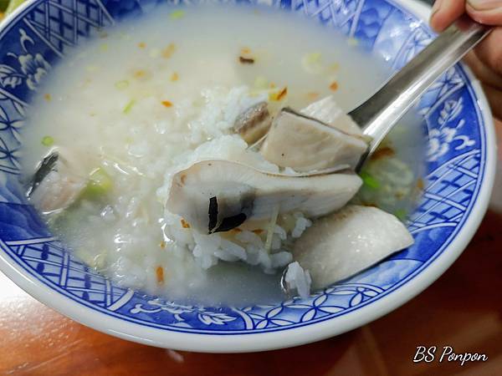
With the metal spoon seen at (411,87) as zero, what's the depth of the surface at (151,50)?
4.8 centimetres.
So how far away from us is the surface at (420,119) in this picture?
28.9 centimetres.
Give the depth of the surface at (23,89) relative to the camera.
28.6 centimetres.
